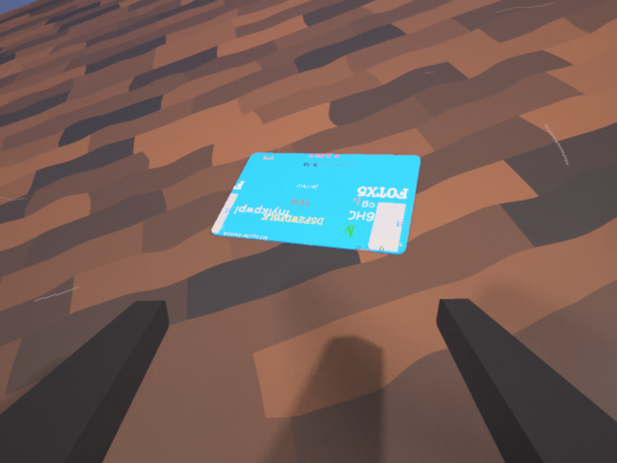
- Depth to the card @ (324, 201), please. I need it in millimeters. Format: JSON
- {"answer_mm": 164}
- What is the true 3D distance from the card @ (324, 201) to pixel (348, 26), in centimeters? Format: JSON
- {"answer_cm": 16.7}
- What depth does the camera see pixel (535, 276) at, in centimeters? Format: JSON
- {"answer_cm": 12.3}
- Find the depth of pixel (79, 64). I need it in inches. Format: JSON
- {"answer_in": 13.4}
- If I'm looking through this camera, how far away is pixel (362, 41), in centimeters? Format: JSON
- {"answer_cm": 24.6}
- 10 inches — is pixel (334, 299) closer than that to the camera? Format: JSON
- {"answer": true}
